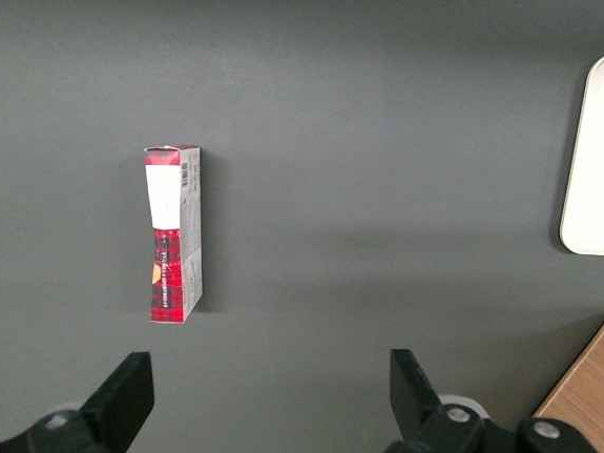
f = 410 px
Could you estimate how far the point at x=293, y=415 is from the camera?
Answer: 23.5 inches
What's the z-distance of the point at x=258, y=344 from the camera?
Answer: 22.5 inches
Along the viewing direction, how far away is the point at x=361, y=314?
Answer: 22.2 inches
